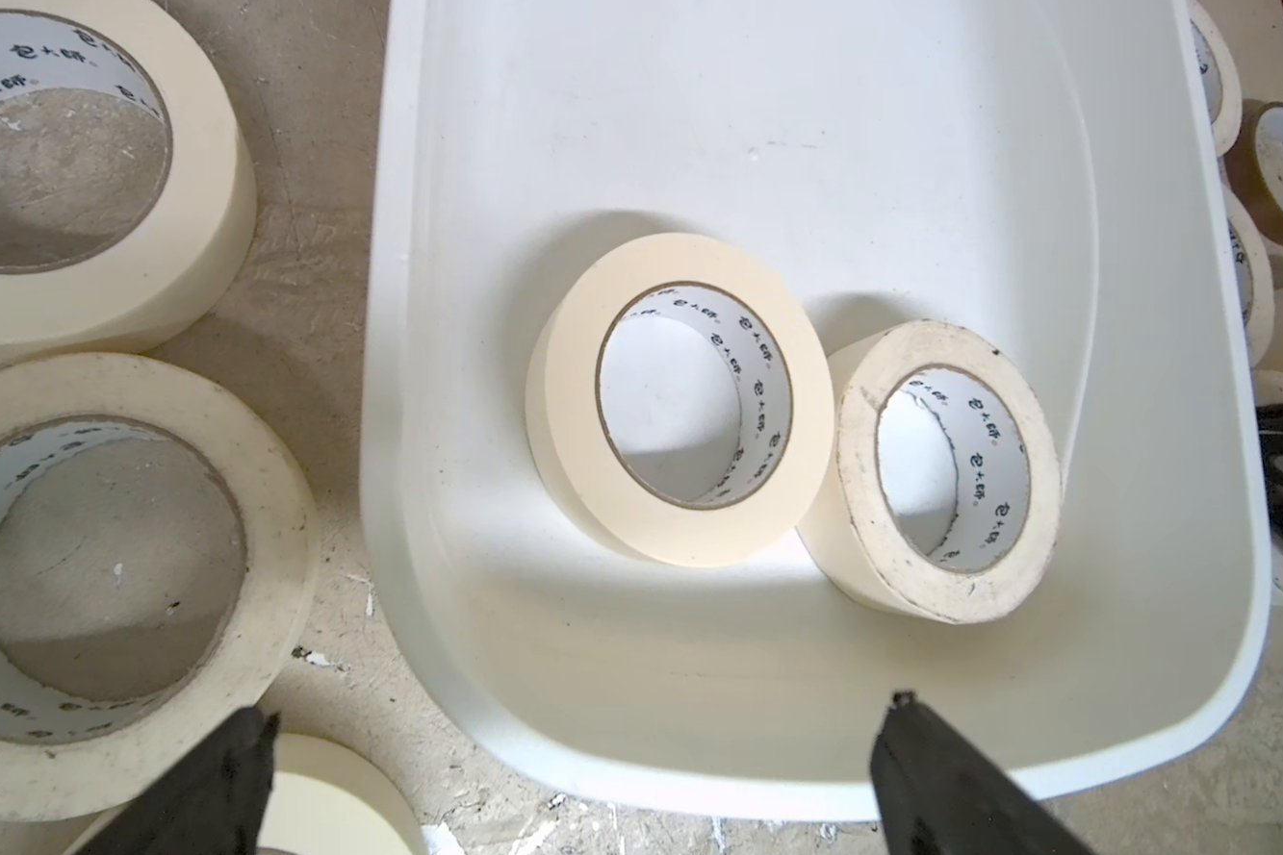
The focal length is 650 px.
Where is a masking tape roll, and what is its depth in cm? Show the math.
Position in the image: (682, 278)
Edges: (679, 234), (679, 565)
Span in the image = 565 − 234 = 331 px
Real span ≈ 11.5 cm
Depth = focal length × real span / span in the image = 650 × 11.5 / 331 = 22.6 cm
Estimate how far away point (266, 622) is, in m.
0.187
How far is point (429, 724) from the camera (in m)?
0.228
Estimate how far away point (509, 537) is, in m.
0.243
